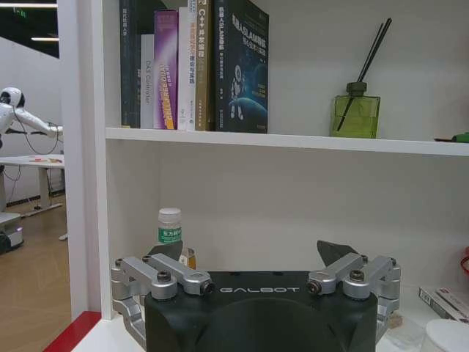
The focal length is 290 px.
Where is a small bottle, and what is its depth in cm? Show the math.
Pixel: (360, 109)
Endpoints: (333, 108), (378, 112)
Apparent size = √((378 − 333)² + (112 − 108)²) = 45 px
Real size ≈ 9.0 cm
Depth = focal length × real size / apparent size = 290 × 9.0 / 45 = 58.0 cm
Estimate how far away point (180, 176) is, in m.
0.69
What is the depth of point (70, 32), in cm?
66.6
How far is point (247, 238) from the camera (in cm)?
69.0
